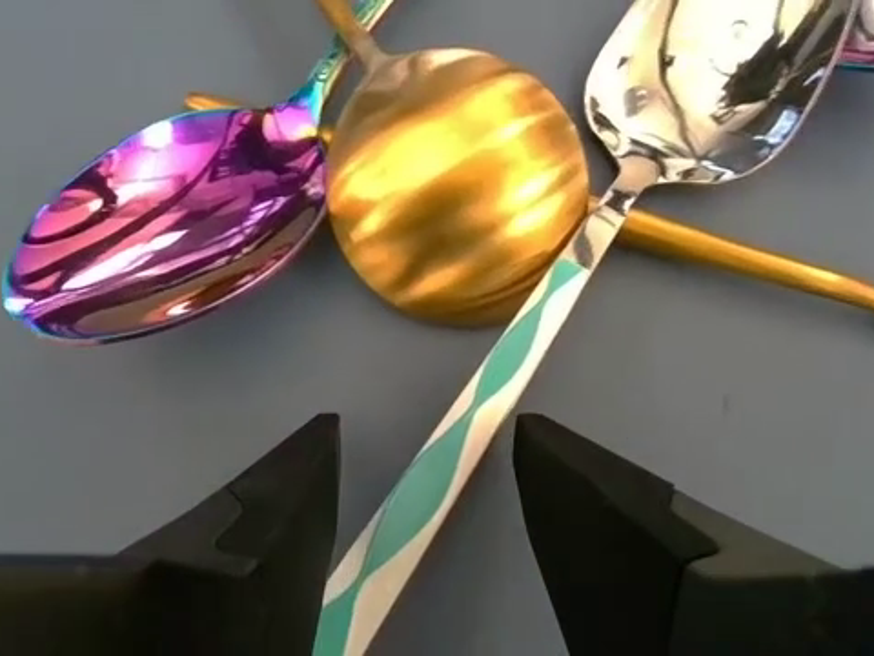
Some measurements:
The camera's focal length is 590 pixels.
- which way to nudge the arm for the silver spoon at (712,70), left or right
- Right, judging by the image.
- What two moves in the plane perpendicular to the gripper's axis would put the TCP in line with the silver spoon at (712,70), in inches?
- The gripper should go 2.2 in to the right and 2.5 in up.
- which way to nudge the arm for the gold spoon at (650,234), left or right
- Right, judging by the image.
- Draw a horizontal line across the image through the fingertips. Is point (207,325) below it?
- No.
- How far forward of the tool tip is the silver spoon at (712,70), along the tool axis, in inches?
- 1.1 in or so.
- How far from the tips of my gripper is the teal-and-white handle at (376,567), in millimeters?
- About 29 mm straight-line.
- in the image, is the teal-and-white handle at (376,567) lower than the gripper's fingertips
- Yes.
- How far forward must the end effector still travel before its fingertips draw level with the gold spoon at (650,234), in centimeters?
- 1.9 cm more.
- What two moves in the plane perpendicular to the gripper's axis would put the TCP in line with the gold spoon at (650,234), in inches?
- To center the gold spoon at (650,234) on the tool axis, the gripper moves 1.8 in to the right and 1.3 in up.
